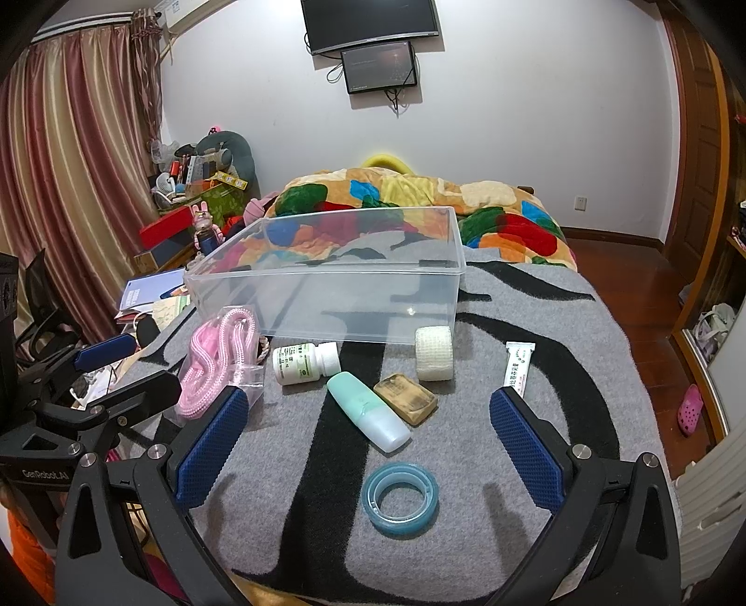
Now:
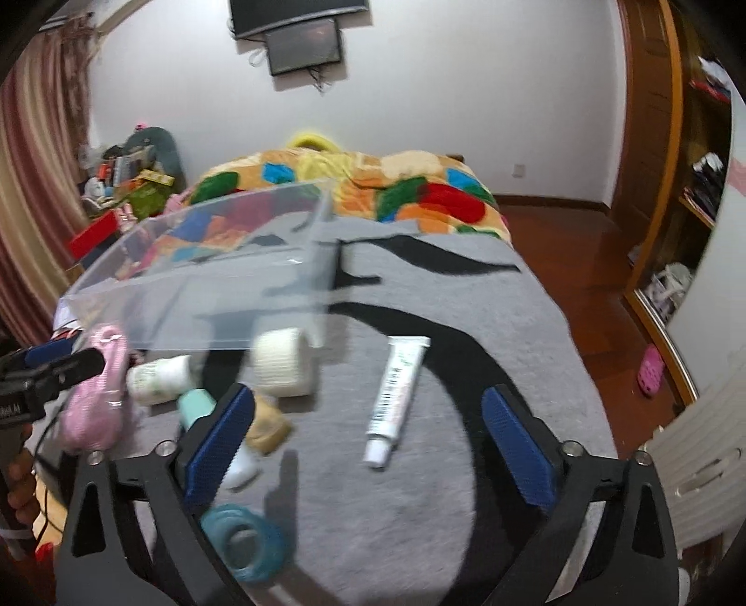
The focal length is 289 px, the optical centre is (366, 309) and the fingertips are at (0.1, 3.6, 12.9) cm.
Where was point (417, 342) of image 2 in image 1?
[528, 346]
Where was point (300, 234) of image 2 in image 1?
[398, 252]
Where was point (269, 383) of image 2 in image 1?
[429, 367]
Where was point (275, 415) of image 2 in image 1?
[425, 394]
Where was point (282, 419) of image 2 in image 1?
[433, 397]
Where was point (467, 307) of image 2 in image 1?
[558, 325]
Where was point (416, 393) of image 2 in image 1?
[529, 383]
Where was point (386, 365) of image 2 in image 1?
[508, 361]
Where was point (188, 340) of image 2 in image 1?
[317, 332]
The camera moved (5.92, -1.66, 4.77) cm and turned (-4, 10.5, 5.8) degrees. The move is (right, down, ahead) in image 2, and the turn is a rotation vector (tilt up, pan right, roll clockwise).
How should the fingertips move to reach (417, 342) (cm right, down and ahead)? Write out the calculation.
Same point in image 1: (528, 346)
Lens distortion: too large to triangulate
Depth ≈ 17.7 cm
Right of the camera = (x - centre x) × depth / focal length = (417 - 366) × 17.7 / 289 = 3.1 cm
Down from the camera = (y - centre y) × depth / focal length = (342 - 309) × 17.7 / 289 = 2.0 cm
From the fingertips = (right, down, depth) - fingertips = (3.1, 2.0, 17.7) - (0.1, 3.6, 12.9) = (3.0, -1.6, 4.8) cm
Is that point where the fingertips would close? no
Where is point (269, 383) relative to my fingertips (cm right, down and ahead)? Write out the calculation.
Same point in image 1: (429, 367)
Lens distortion: too large to triangulate
Depth ≈ 14.3 cm
Right of the camera ≈ -5.1 cm
Down from the camera ≈ 3.9 cm
From the fingertips = (right, down, depth) - fingertips = (-5.1, 3.9, 14.3) - (0.1, 3.6, 12.9) = (-5.2, 0.3, 1.4) cm
Is that point where the fingertips would close? no
